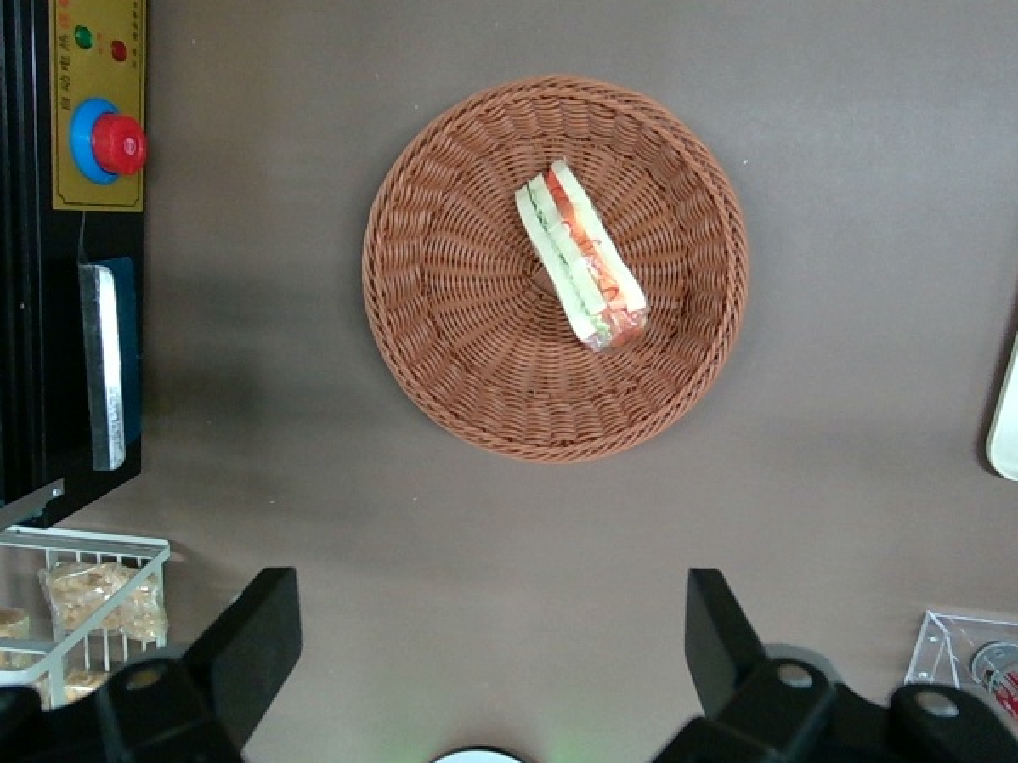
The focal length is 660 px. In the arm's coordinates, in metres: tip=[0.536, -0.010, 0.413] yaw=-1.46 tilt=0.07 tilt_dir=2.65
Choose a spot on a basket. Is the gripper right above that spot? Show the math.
Basket: pixel (476, 340)
Where the gripper would land: (549, 322)
Offset right in the image: about -0.061 m
Offset up in the image: about -0.015 m
Image right, in the arm's axes = (cos(yaw), sin(yaw)) = (cos(-1.46), sin(-1.46)) = (0.111, -0.994)
Image up, in the arm's axes = (-sin(yaw), cos(yaw)) = (0.994, 0.111)
Move = offset right * image right + offset up * image up = -0.061 * (0.111, -0.994) + (-0.015) * (0.994, 0.111) = (-0.022, 0.059) m
Goal = tip + move = (0.536, -0.010) + (-0.022, 0.059) = (0.514, 0.049) m
Distance to move = sqrt((-0.022)^2 + 0.059^2) = 0.063 m
Lined up (within 0.02 m)? 0.063 >= 0.02, so no
